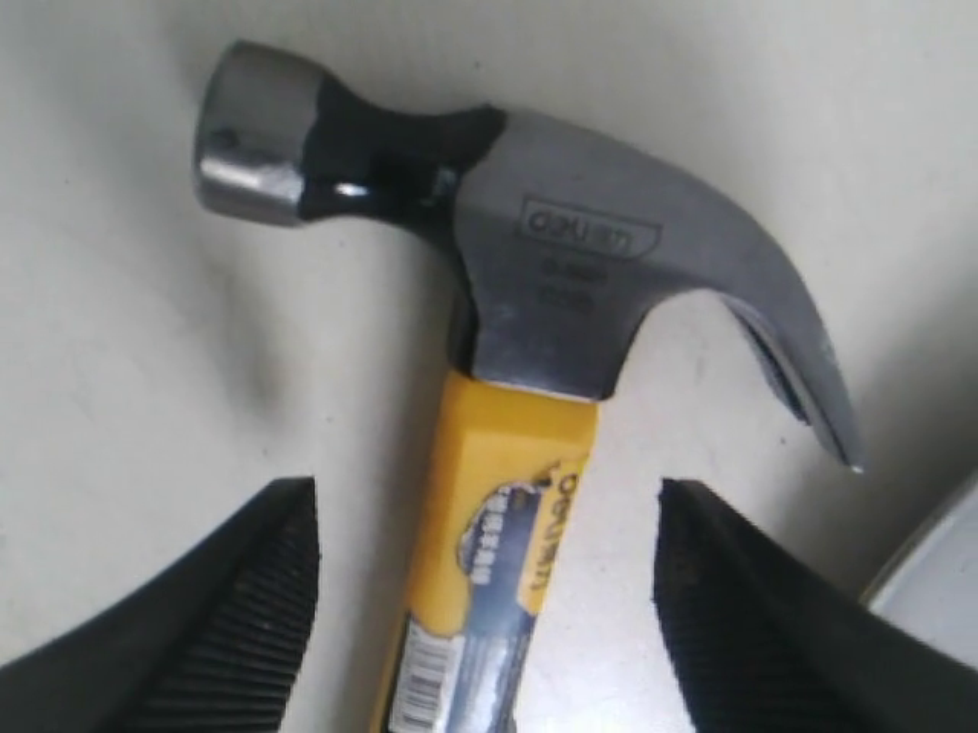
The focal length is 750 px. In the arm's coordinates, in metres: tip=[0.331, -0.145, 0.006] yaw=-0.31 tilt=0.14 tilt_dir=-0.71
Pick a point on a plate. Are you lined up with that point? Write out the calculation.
Plate: at (940, 573)
Where the gripper would land: (488, 494)
Offset right in the image: about 0.095 m
Offset up in the image: about -0.030 m
Image right, in the arm's axes = (cos(yaw), sin(yaw)) = (cos(-0.31), sin(-0.31)) = (0.952, -0.305)
Image up, in the arm's axes = (-sin(yaw), cos(yaw)) = (0.305, 0.952)
Move = offset right * image right + offset up * image up = 0.095 * (0.952, -0.305) + (-0.030) * (0.305, 0.952) = (0.081, -0.058) m
Goal = tip + move = (0.331, -0.145) + (0.081, -0.058) = (0.412, -0.203) m
Distance to move = sqrt(0.081^2 + (-0.058)^2) = 0.100 m
Lined up (within 0.02 m)? 0.100 >= 0.02, so no
